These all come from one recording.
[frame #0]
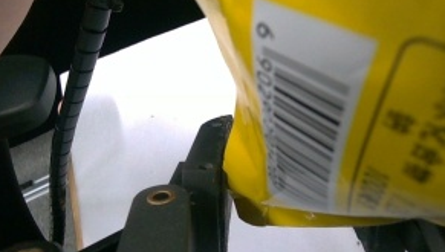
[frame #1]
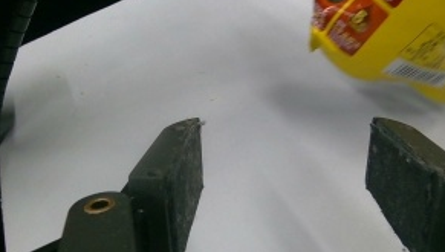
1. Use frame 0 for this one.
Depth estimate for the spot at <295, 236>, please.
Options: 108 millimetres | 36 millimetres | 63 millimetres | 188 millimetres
188 millimetres
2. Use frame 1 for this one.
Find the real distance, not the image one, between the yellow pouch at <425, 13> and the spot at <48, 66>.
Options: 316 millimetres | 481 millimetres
316 millimetres
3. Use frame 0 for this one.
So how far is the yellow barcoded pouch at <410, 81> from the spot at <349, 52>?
8 millimetres
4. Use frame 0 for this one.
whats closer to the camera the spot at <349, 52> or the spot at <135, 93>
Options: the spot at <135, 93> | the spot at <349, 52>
the spot at <349, 52>
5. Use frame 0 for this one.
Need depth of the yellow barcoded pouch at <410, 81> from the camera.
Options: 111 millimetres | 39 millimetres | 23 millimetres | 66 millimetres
39 millimetres
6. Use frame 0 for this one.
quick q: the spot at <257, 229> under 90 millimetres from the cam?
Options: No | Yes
No
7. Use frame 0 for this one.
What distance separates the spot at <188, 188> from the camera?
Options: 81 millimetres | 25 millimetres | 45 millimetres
81 millimetres
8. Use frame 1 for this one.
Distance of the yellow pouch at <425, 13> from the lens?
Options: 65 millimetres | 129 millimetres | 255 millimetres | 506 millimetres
129 millimetres
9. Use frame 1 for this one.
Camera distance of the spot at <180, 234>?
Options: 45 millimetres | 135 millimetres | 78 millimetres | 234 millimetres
78 millimetres
